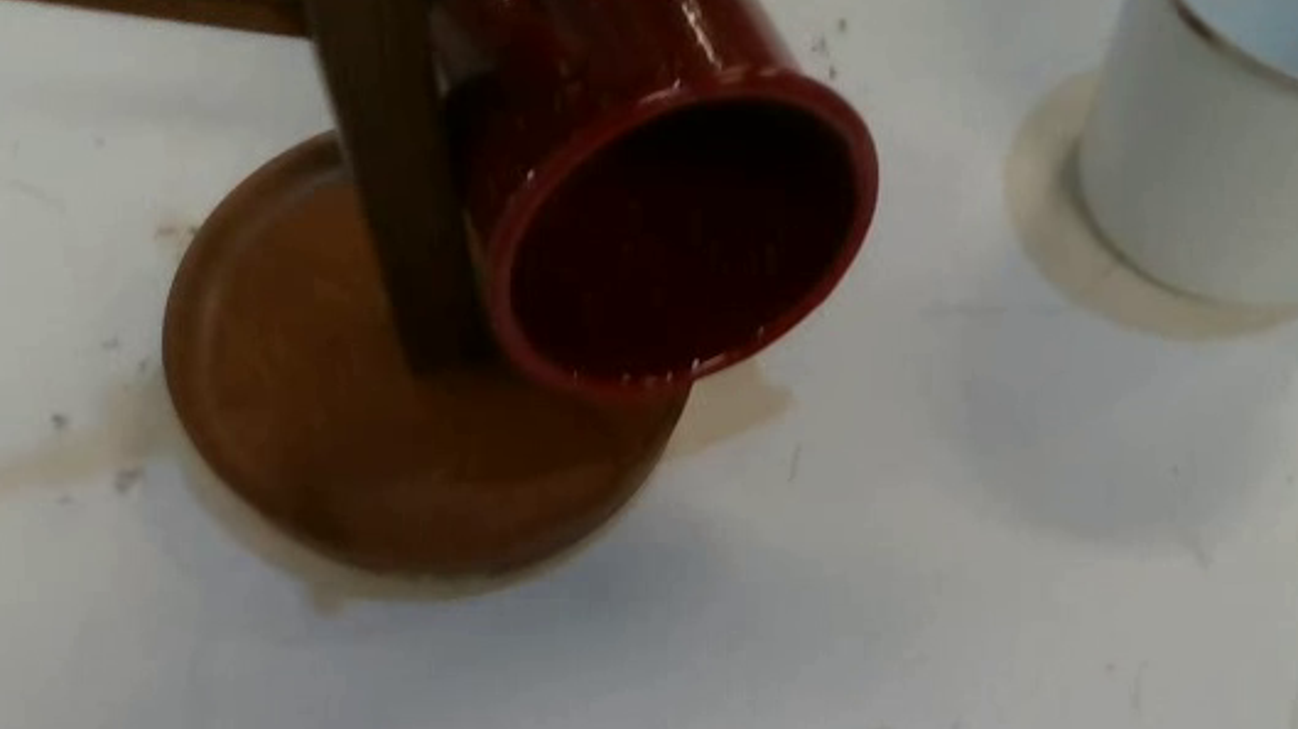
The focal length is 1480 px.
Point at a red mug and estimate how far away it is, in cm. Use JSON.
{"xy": [668, 187], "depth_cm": 41.5}
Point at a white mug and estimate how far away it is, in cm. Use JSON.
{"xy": [1284, 99], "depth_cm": 37.5}
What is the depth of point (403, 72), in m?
0.32
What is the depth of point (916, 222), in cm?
46.4
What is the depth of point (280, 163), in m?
0.44
